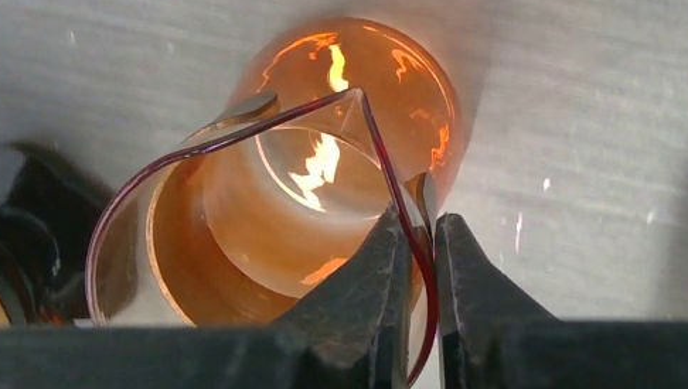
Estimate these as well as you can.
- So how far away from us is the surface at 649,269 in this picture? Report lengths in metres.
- 0.243 metres
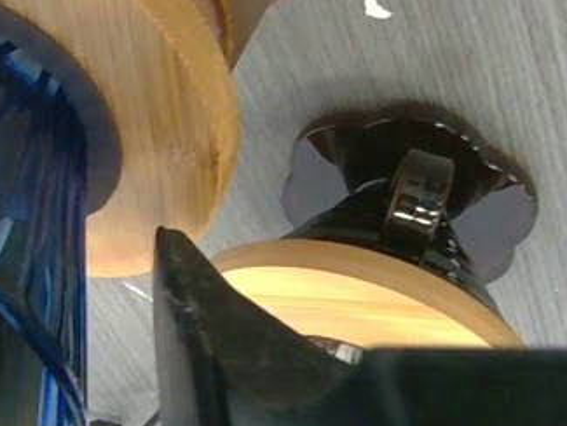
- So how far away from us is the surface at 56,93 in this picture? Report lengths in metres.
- 0.130 metres
